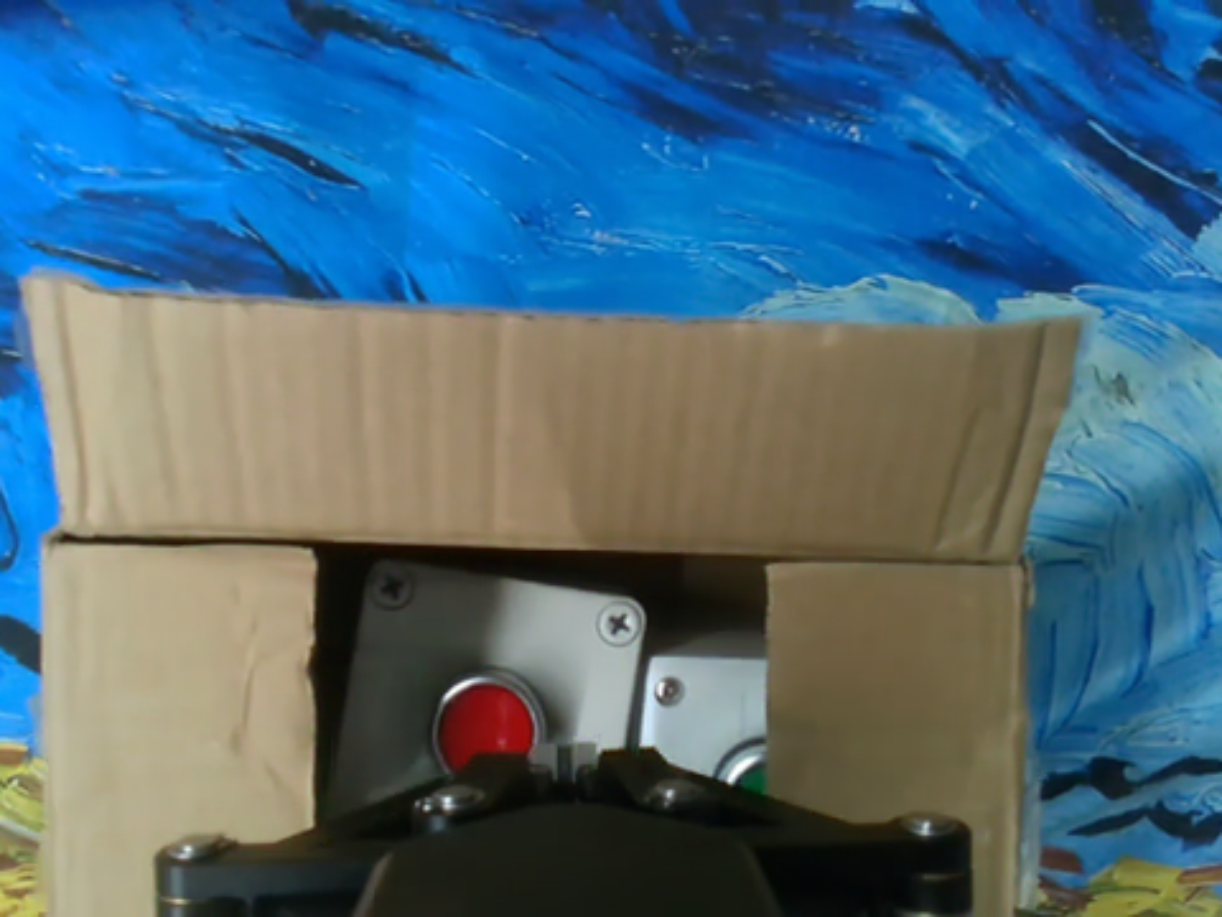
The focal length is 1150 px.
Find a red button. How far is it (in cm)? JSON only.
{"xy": [484, 722], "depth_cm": 28.5}
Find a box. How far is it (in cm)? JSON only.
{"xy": [795, 459], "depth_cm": 23.5}
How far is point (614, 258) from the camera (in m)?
0.39
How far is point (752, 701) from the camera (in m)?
0.31
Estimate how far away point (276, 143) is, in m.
0.38
